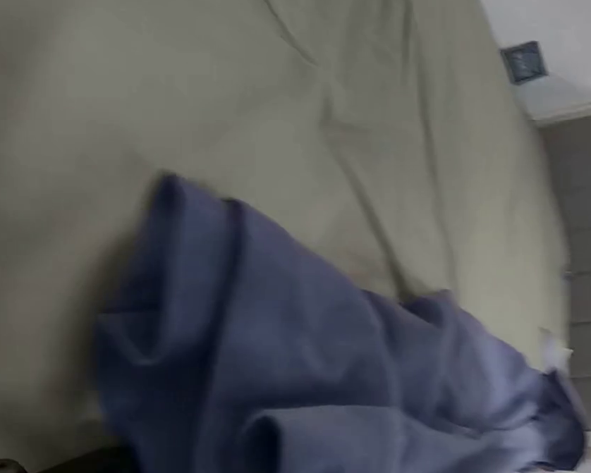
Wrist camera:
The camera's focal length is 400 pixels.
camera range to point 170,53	4.9 inches
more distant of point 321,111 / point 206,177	Point 321,111
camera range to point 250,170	6.0 inches
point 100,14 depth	4.0 inches
